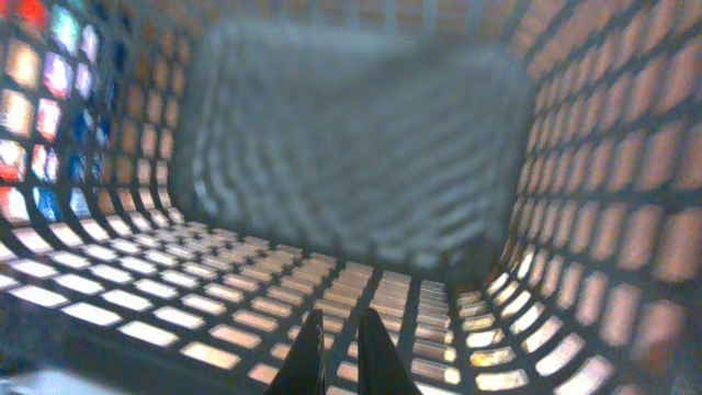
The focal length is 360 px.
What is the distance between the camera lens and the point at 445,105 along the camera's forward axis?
1.145ft

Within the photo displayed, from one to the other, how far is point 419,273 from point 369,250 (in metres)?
0.06

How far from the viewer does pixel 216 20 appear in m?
0.39

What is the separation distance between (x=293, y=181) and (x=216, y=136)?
0.346 ft

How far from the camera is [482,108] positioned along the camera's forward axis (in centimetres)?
34.1

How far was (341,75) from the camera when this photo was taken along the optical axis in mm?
373

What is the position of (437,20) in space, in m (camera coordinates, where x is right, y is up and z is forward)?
(0.079, 0.157, 0.315)

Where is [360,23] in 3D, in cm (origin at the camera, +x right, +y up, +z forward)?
(1.2, 17.0, 35.0)

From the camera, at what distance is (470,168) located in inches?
13.56

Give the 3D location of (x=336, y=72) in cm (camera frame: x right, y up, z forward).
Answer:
(-1.2, 13.0, 37.4)

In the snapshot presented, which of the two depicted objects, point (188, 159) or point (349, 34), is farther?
point (188, 159)

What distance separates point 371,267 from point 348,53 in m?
0.22

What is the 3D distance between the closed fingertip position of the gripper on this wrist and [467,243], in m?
0.27

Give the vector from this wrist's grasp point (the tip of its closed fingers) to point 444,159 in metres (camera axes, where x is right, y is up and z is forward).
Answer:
(0.096, 0.071, 0.256)

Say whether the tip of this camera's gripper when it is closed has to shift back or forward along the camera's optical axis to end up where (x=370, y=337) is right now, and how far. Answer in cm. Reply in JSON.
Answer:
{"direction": "back", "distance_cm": 1.8}

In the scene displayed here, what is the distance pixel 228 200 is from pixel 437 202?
0.23 meters

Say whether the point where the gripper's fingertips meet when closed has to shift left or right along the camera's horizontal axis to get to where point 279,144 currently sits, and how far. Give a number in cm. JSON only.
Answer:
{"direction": "left", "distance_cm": 7.5}

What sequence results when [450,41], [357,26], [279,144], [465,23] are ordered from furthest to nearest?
[279,144], [357,26], [450,41], [465,23]

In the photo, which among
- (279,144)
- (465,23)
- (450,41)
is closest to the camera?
(465,23)

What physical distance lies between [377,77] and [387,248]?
0.18m

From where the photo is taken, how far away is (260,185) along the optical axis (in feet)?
1.29

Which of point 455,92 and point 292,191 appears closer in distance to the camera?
point 455,92

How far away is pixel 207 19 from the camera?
0.38 m

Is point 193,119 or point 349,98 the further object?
point 193,119

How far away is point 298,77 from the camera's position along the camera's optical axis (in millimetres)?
382

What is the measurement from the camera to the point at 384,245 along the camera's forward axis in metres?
0.36

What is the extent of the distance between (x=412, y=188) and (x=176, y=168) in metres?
0.27
